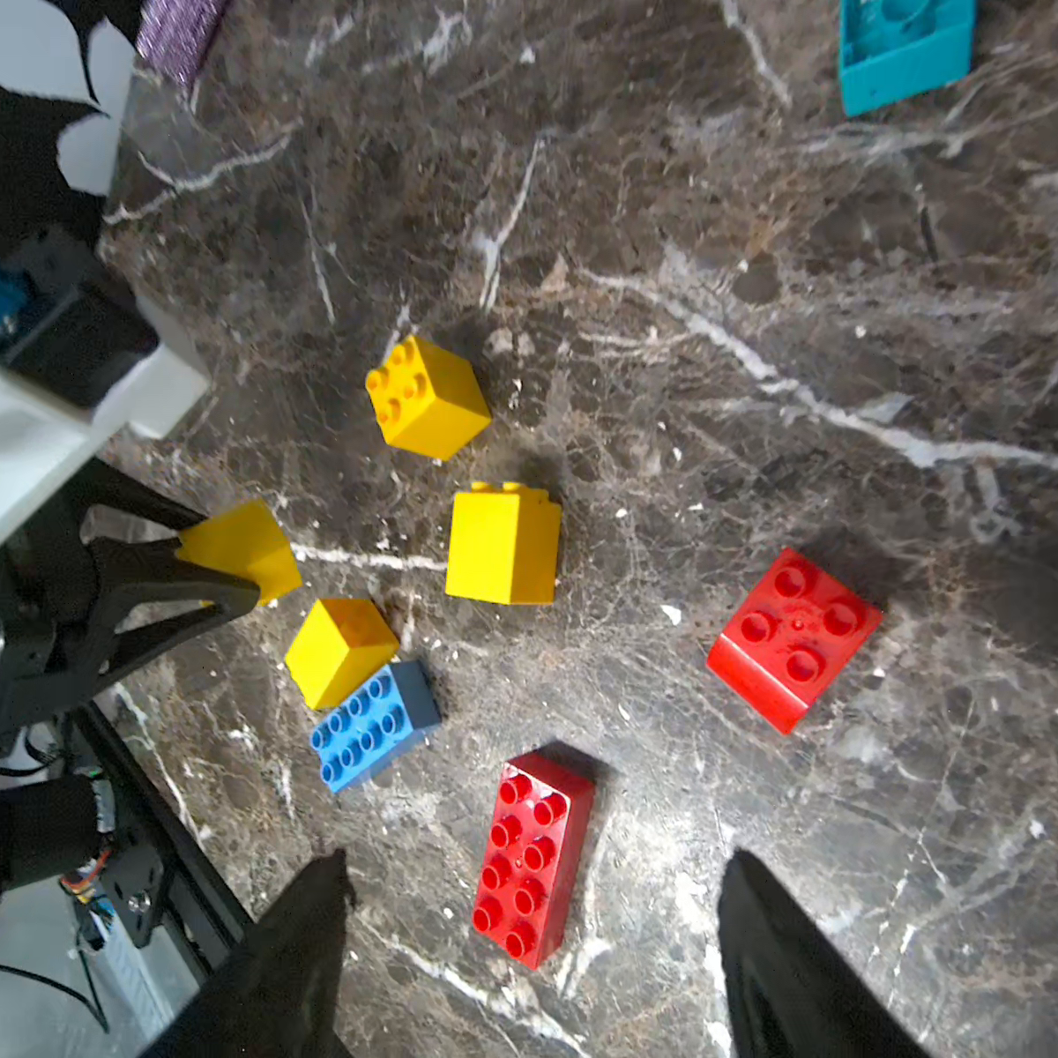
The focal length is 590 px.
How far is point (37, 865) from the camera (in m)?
0.398
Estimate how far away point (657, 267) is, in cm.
22.9
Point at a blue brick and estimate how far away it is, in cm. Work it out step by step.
Location: (385, 718)
Opposite edges: (352, 696), (396, 757)
Span in pixels = sqrt((396 - 352)^2 + (757 - 696)^2) = 75 px
Actual span ≈ 3.5 cm
Distance from the camera = focal length * actual span / span in pixels = 590 * 3.5 / 75 = 27.5 cm
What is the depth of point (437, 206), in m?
0.297
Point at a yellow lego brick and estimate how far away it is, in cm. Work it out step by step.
Location: (427, 398)
Opposite edges: (404, 340), (449, 458)
Span in pixels = sqrt((449 - 404)^2 + (458 - 340)^2) = 126 px
Actual span ≈ 5.3 cm
Distance from the camera = focal length * actual span / span in pixels = 590 * 5.3 / 126 = 24.8 cm
